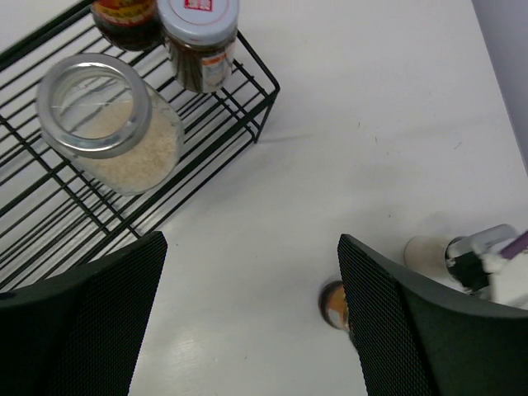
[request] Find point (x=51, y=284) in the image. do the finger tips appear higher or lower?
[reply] In the image, the finger tips appear higher than point (x=51, y=284).
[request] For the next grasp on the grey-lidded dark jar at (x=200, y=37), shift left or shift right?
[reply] I'm going with left.
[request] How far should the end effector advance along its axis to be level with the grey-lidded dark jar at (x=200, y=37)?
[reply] 16.5 centimeters.
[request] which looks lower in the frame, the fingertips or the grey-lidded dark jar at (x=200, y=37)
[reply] In the frame, the fingertips appear lower than the grey-lidded dark jar at (x=200, y=37).
